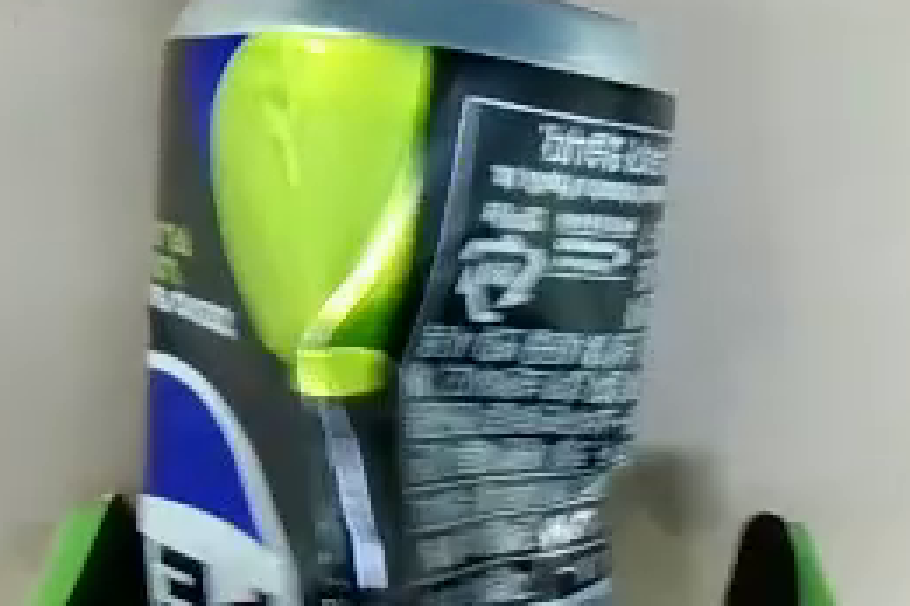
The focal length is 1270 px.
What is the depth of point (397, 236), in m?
0.101
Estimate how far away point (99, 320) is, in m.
0.149
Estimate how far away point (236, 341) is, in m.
0.108
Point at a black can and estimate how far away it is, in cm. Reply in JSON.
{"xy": [411, 169], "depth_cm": 10.0}
